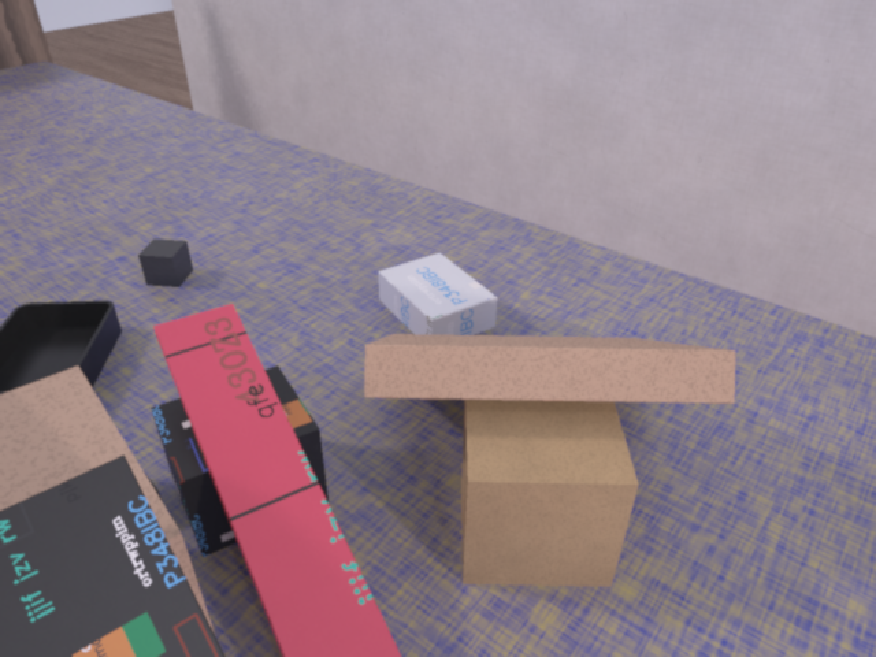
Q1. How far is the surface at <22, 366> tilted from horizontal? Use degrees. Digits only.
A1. 0

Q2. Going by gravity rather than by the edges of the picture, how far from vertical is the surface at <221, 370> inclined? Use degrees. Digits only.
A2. 71

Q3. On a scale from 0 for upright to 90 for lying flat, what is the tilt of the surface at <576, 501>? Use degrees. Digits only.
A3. 0

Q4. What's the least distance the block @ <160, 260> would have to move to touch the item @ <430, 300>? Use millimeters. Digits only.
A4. 158

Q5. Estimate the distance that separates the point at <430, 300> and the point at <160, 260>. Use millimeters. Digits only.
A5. 214

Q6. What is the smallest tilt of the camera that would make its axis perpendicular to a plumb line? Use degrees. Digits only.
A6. 36

